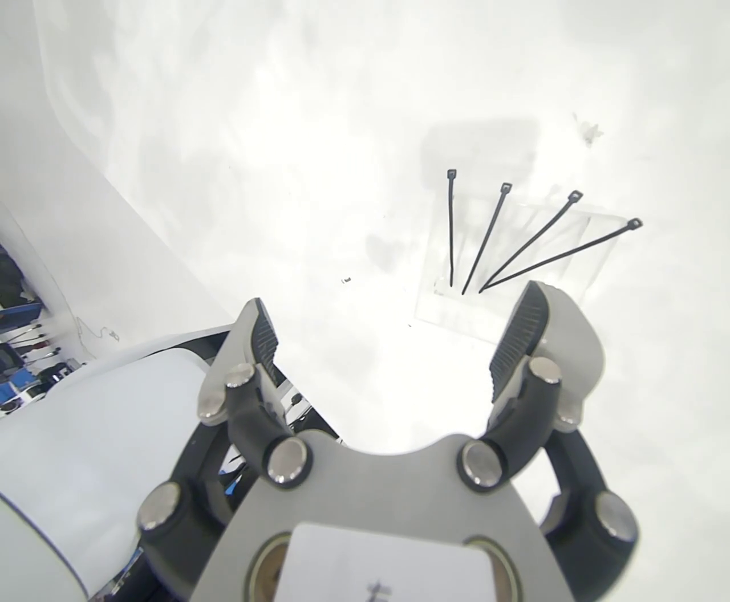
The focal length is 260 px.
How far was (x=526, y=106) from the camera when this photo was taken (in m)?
0.150

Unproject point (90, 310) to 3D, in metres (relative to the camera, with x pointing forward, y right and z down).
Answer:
(2.803, -3.265, 0.317)

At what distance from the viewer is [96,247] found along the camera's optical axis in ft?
7.076

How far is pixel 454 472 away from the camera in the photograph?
5.5cm

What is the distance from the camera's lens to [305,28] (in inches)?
7.23

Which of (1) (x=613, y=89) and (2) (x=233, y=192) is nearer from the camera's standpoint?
(1) (x=613, y=89)

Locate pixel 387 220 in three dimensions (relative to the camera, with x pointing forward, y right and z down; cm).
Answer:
(21.4, 0.0, -5.1)

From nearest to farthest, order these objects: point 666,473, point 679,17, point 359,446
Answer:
1. point 679,17
2. point 666,473
3. point 359,446

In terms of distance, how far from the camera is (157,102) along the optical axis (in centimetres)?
26.8

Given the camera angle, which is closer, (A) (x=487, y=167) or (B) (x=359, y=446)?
(A) (x=487, y=167)

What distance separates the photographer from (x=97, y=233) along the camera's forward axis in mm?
2051

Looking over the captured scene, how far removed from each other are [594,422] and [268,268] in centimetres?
34.2

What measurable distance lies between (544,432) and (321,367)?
0.298 metres

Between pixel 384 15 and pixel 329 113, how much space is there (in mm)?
68

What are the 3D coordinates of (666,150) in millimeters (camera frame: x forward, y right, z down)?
(133, 147, -69)

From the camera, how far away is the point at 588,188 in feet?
0.499

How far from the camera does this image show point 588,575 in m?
0.052

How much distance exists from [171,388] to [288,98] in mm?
393

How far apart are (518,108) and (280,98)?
184mm

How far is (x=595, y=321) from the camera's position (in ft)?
0.578

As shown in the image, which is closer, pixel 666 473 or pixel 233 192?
pixel 666 473

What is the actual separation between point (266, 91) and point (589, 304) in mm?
301

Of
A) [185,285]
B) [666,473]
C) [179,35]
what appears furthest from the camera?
[185,285]
